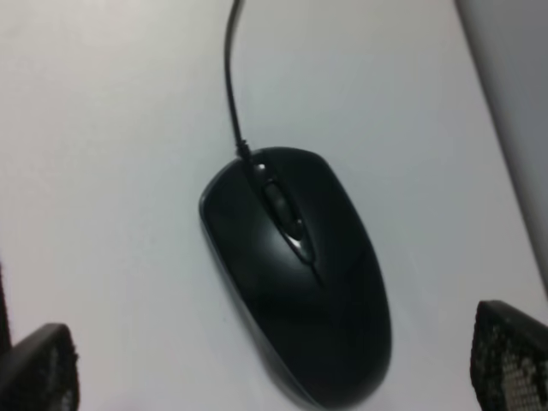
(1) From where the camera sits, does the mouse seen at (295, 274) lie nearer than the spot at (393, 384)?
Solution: yes
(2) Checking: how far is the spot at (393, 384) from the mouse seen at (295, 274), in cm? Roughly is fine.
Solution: Around 9 cm, point to point.
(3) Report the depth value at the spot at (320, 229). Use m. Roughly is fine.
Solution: About 0.20 m from the camera.
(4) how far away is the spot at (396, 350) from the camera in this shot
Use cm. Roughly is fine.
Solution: 25 cm or so.
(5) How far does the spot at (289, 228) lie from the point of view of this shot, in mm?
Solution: 194 mm from the camera.
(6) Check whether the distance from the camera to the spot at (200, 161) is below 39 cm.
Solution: yes
